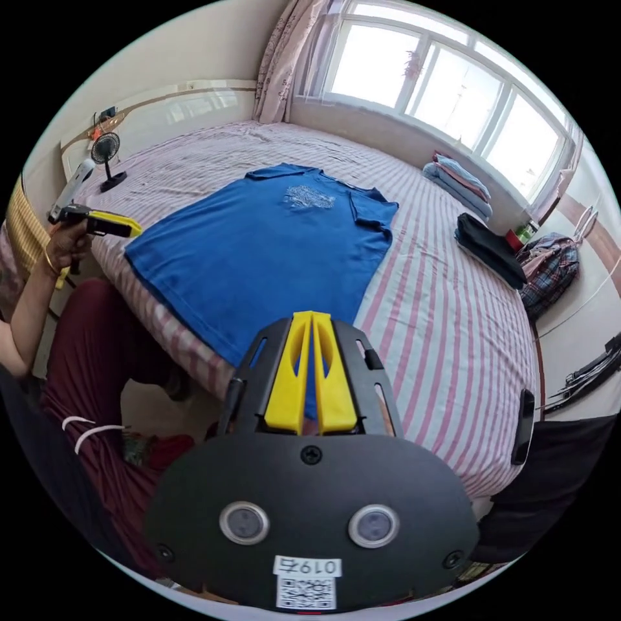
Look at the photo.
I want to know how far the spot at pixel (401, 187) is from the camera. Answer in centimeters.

~80 cm

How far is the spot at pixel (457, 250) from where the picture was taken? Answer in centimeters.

~57 cm

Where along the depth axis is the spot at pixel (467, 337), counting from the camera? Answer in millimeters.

~354 mm

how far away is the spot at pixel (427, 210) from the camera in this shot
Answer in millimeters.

~701 mm

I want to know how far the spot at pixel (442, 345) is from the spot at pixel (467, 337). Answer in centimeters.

~11 cm

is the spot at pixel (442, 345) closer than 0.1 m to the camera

no

